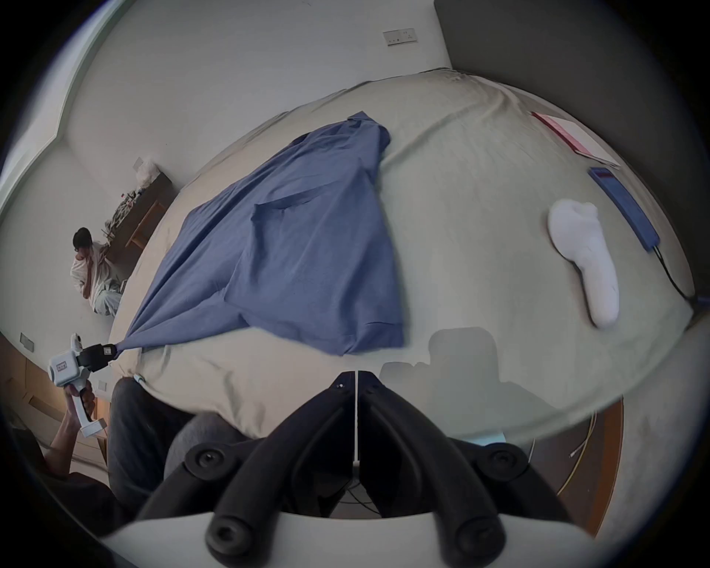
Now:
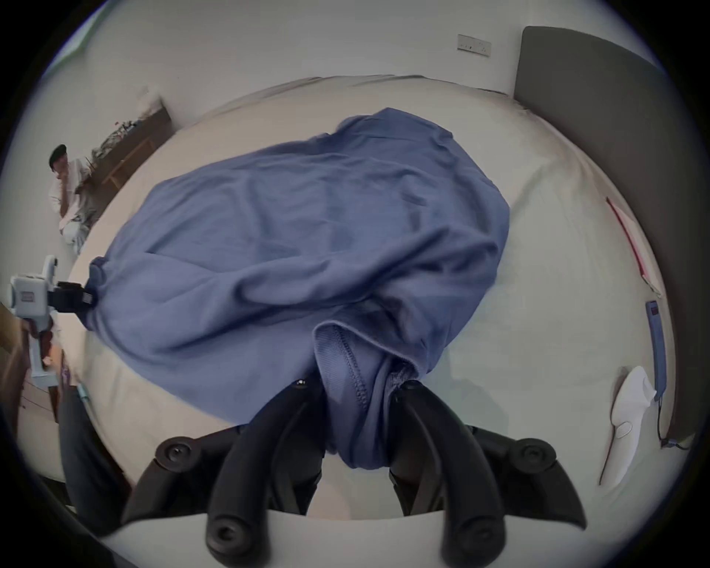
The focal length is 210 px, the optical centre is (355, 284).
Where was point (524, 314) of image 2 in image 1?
[409, 196]
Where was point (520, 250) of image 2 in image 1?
[409, 169]
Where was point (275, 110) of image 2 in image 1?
[257, 150]
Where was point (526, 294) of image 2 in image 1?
[411, 187]
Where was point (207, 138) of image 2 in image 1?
[212, 185]
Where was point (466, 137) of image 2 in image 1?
[386, 121]
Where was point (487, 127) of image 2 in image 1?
[407, 106]
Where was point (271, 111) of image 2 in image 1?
[254, 152]
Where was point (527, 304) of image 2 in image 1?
[412, 191]
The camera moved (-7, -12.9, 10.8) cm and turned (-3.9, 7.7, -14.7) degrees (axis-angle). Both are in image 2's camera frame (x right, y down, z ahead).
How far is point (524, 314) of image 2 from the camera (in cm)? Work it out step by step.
Match in image 1: (409, 196)
Lens distortion: too large to triangulate
Estimated depth ≈ 12.9 cm
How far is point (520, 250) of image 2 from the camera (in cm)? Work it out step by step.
Match in image 1: (409, 169)
Lens distortion: too large to triangulate
Estimated depth ≈ 15.5 cm
